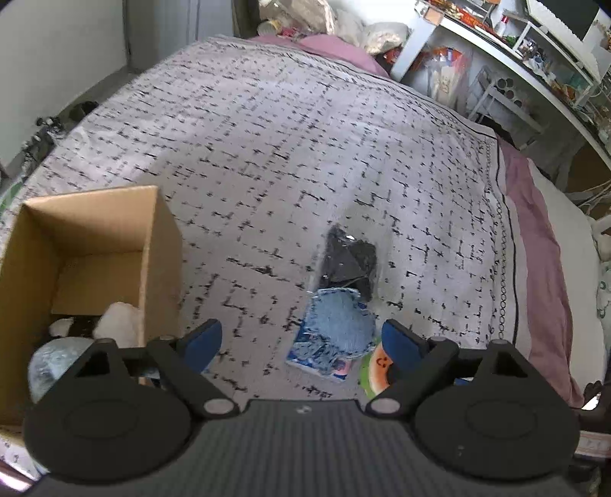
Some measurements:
<question>is the point at (391, 274) more distant from the lens than the point at (459, 218)
Yes or no?</question>
<answer>no</answer>
<question>depth check: the point at (328, 256) vs the point at (248, 205), which is farther</question>
<answer>point at (248, 205)</answer>
<question>Is the point at (453, 106) more than 2000 millimeters from where the picture was taken? Yes or no?</question>
<answer>no</answer>
